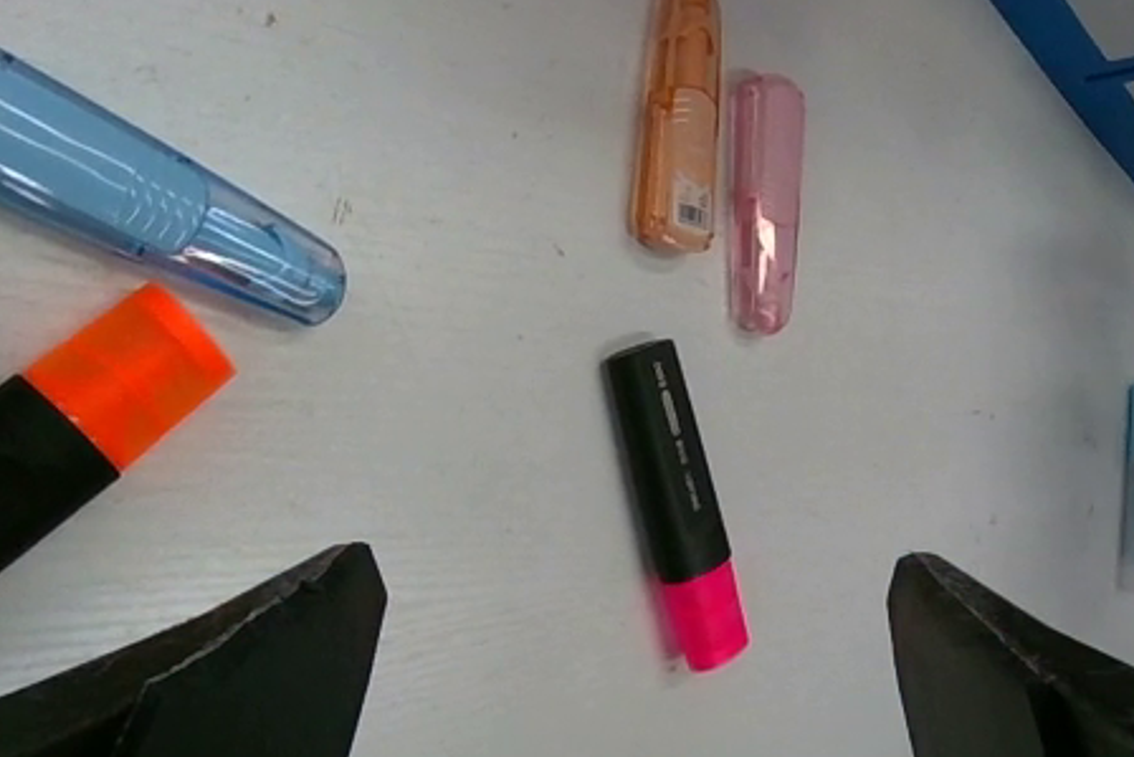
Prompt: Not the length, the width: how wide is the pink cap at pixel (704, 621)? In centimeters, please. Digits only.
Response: 2.5

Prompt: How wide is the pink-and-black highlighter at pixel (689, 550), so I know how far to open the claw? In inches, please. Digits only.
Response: 1.0

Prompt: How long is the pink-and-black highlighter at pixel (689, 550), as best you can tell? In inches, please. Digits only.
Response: 4.1

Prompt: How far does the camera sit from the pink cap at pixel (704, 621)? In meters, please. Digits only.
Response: 0.315

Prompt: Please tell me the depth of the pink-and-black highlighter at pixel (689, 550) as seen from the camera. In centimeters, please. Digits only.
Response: 30.9

